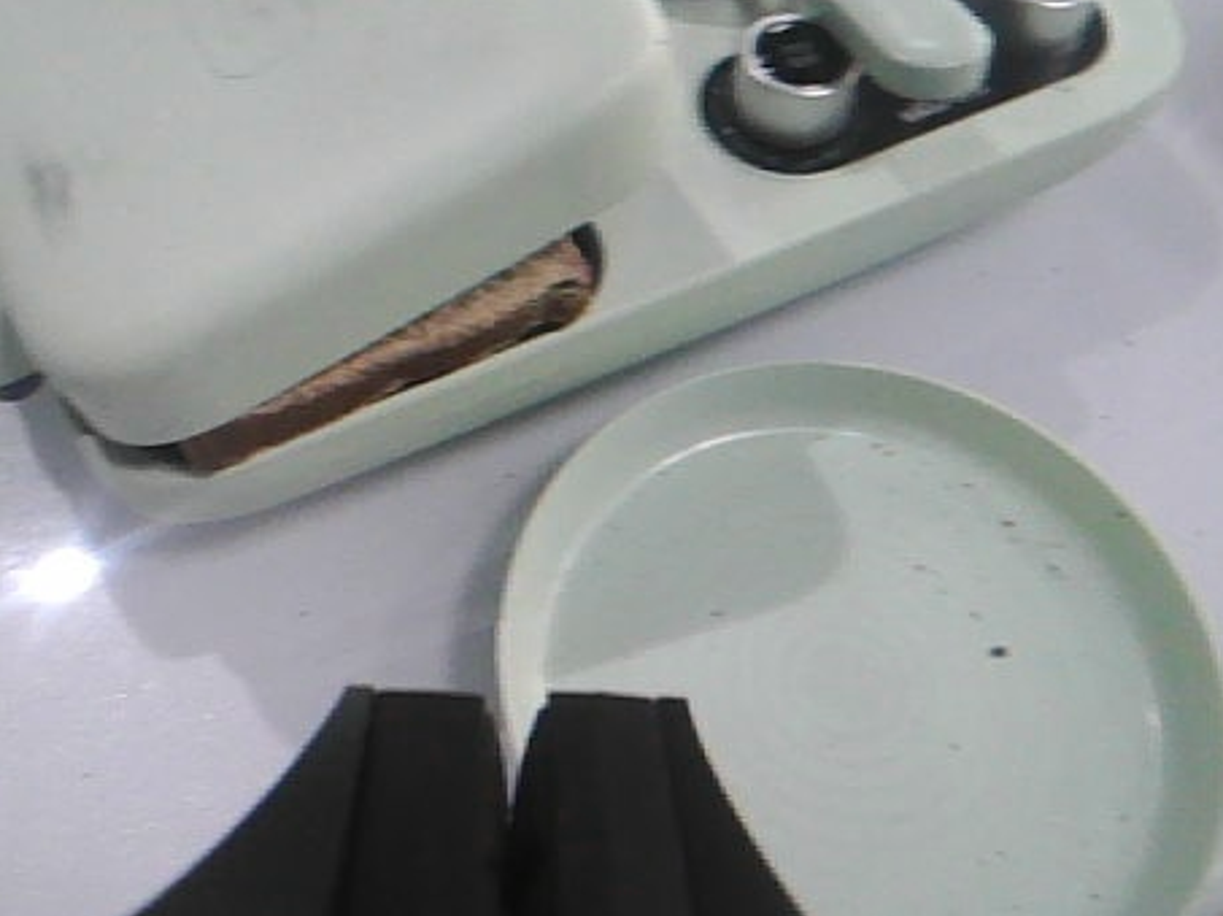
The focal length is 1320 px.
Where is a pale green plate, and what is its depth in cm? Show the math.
Location: (943, 668)
Opposite edges: (592, 439), (1188, 904)
Size in the image = √((1188 - 592)² + (904 - 439)²) = 756 px
True size ≈ 18.6 cm
Distance from the camera = focal length × true size / size in the image = 1320 × 18.6 / 756 = 32.5 cm
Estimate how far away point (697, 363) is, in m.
0.410
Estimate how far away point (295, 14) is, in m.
0.308
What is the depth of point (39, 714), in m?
0.352
